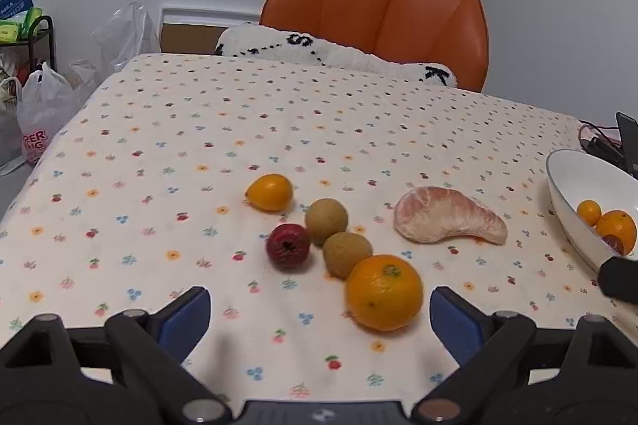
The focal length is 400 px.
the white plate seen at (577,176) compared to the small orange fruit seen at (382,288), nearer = The small orange fruit
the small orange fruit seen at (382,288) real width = 38 mm
